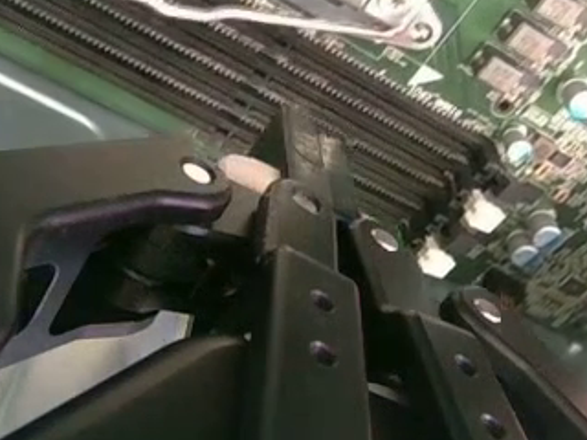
Estimate depth: pixel (265, 92).
1. 7.7 inches
2. 35.6 inches
3. 16.6 inches
4. 3.6 inches
1

distance camera pixel (120, 224)
1. 6.5 inches
2. 3.8 inches
2

In terms of depth, which comes first from the camera: pixel (545, 74) or pixel (498, 303)?
1. pixel (498, 303)
2. pixel (545, 74)
1

Depth estimate for pixel (406, 411), please.
1. 3.6 inches
2. 2.0 inches
1

